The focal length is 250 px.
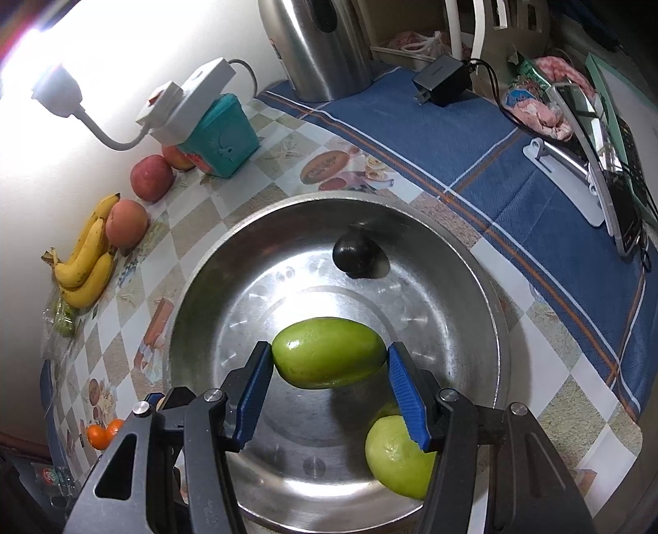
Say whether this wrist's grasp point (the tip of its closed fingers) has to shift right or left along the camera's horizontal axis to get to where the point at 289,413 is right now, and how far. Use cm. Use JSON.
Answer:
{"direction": "left", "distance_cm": 2.7}

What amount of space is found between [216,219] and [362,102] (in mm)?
234

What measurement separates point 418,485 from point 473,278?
113 millimetres

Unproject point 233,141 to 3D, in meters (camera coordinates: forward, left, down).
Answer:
(0.245, 0.109, -0.164)

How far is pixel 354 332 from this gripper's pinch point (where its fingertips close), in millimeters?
25

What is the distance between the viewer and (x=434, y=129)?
216mm

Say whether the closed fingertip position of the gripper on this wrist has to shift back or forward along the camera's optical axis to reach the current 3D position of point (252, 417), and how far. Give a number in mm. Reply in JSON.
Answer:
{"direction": "back", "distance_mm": 54}

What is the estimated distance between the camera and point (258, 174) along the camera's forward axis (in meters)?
0.26

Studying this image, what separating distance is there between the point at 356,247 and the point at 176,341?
0.15m

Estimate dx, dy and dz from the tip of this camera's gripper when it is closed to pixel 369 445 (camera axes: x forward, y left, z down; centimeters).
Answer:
(-1.6, -2.1, 5.1)

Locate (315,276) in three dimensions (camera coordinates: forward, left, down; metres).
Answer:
(0.189, 0.009, -0.004)

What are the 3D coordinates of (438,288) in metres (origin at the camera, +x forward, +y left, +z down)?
(0.152, -0.071, 0.004)

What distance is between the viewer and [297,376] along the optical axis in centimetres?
10.5

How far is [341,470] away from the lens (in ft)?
0.43

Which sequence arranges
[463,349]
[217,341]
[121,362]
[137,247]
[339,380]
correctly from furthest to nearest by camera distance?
[137,247]
[121,362]
[217,341]
[463,349]
[339,380]

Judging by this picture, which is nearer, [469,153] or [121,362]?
[469,153]

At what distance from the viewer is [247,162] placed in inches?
10.83

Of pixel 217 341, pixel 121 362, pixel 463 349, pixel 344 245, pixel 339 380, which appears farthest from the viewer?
pixel 121 362

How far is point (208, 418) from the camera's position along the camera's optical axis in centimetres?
6.1

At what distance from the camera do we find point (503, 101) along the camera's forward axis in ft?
0.68

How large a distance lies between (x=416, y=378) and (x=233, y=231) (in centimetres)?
16.5

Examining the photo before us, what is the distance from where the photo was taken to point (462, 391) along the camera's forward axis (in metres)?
0.12

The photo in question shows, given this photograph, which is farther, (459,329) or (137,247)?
(137,247)

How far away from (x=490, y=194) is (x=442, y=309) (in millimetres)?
115

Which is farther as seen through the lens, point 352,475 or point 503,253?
point 503,253

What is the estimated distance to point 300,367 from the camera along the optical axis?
0.341ft

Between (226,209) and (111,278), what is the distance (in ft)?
0.81
